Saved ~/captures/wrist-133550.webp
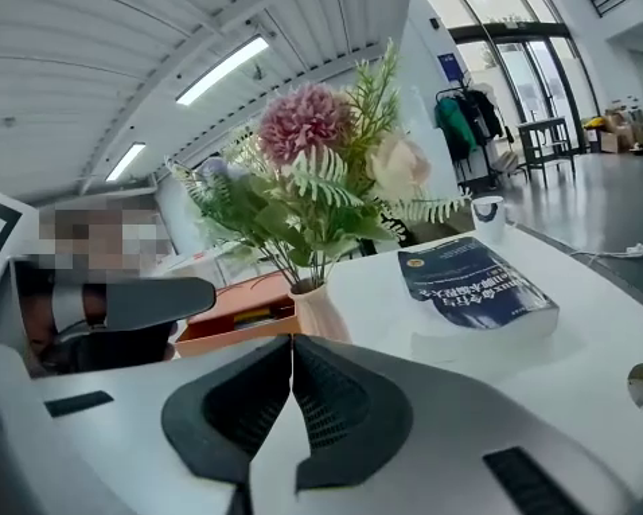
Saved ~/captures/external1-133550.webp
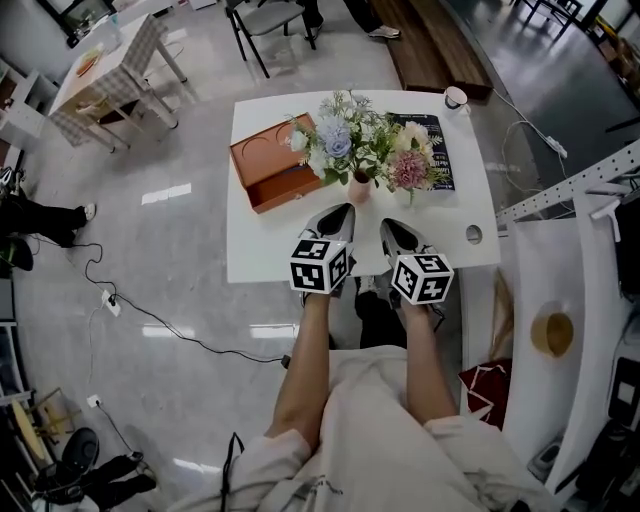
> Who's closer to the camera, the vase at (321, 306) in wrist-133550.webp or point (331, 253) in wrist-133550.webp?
point (331, 253) in wrist-133550.webp
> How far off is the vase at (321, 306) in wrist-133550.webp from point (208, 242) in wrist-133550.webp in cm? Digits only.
14.3
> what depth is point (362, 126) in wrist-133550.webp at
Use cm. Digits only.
10.0
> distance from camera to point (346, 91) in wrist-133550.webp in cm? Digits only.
9.5
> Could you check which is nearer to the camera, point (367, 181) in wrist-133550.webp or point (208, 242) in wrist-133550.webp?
point (367, 181) in wrist-133550.webp
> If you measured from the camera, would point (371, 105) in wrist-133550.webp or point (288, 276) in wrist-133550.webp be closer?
point (371, 105) in wrist-133550.webp
